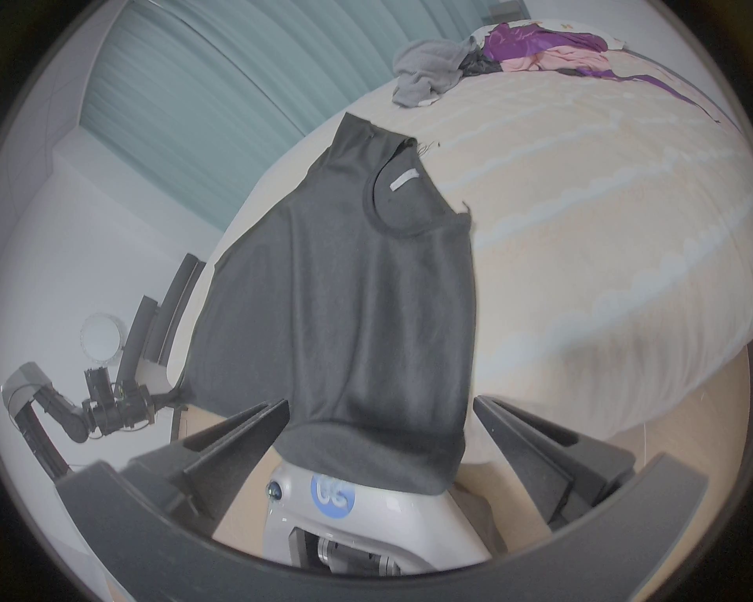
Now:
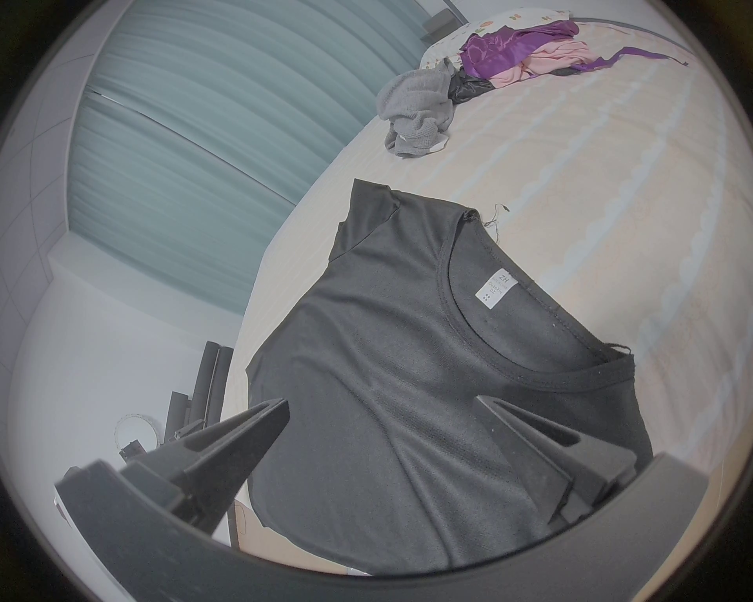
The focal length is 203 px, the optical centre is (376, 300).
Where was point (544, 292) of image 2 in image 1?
[431, 190]
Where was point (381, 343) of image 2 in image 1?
[316, 223]
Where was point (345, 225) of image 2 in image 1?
[330, 147]
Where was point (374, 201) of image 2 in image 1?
[355, 131]
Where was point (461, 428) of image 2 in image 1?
[338, 270]
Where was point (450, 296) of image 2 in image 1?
[371, 192]
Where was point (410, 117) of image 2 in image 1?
[411, 73]
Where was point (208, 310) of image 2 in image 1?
[194, 222]
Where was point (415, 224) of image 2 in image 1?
[375, 149]
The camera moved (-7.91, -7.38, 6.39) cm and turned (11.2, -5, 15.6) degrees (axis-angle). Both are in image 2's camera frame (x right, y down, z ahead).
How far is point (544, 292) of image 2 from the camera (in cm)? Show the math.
In image 1: (431, 190)
Lens distortion: too large to triangulate
Depth by eye ≈ 12.0 cm
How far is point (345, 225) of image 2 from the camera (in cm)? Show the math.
In image 1: (330, 147)
Lens distortion: too large to triangulate
Depth by eye ≈ 35.2 cm
